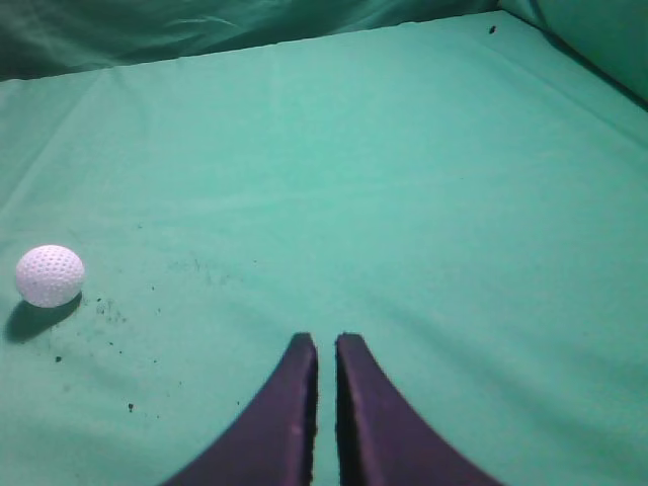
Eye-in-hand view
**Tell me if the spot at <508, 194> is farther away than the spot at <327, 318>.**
yes

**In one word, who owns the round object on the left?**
Unknown

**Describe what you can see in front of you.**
I see a mostly empty green surface with a few small dark specks on it. A pale, dimpled ball rests near the left edge, and the dark fingers of my gripper reach in from the bottom of the view.

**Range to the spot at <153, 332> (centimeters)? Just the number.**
30.3

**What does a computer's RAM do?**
Temporarily stores data in use

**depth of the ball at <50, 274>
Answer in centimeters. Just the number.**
31.2

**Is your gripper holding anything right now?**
No, there is nothing between the fingers.

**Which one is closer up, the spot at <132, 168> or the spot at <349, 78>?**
spot at <132, 168>

